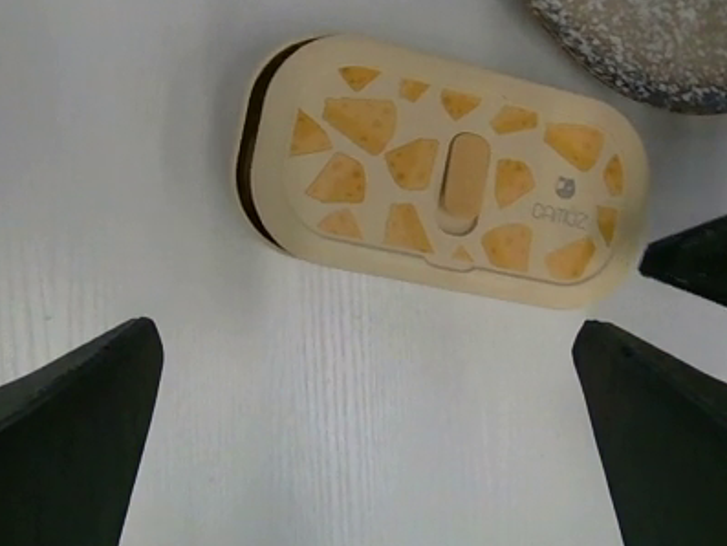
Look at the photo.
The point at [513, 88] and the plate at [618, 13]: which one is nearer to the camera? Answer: The point at [513, 88]
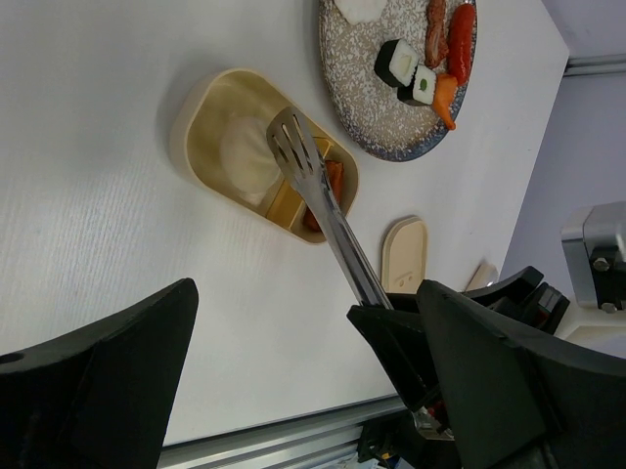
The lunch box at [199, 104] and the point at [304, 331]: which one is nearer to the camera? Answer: The lunch box at [199, 104]
